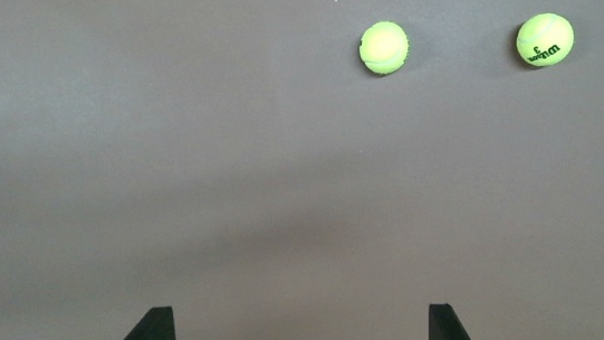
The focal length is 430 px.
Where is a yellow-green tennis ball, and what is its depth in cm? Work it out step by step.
Pixel: (545, 38)
Edge pixels: (544, 13), (544, 65)
Size in pixels = 65 - 13 = 52 px
Real size: about 6.6 cm
Depth = focal length * real size / size in pixels = 430 * 6.6 / 52 = 54.6 cm
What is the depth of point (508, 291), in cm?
65.9
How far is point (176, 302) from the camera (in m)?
0.696
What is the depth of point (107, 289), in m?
0.700
